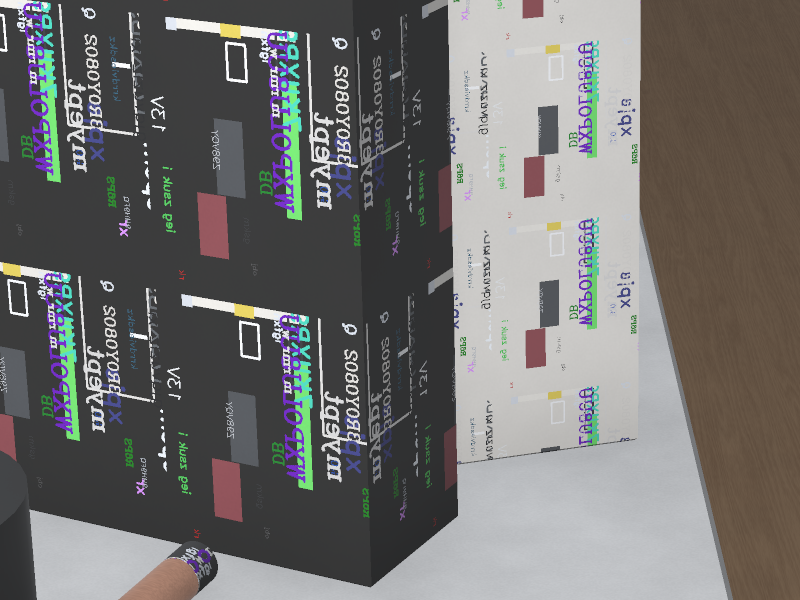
(1) Can you tell how far the spot at pixel (225, 411) is from the camera?
(A) 50 cm (B) 81 cm
Solution: B
(2) Looking at this photo, what's the depth of the spot at pixel (146, 225)?
(A) 81 cm (B) 159 cm
Solution: A
(3) From this vantage point, how far off is the spot at pixel (216, 347)?
(A) 171 cm (B) 118 cm (C) 81 cm
Solution: C
(4) Camera distance of the spot at pixel (23, 265)?
(A) 83 cm (B) 168 cm (C) 677 cm (D) 337 cm
Solution: A
(5) Checking: how far is the spot at pixel (83, 391) from my camera right now?
(A) 84 cm (B) 149 cm (C) 265 cm
Solution: A
(6) Give me the range from the camera to the spot at pixel (182, 364).
(A) 82 cm (B) 38 cm
Solution: A
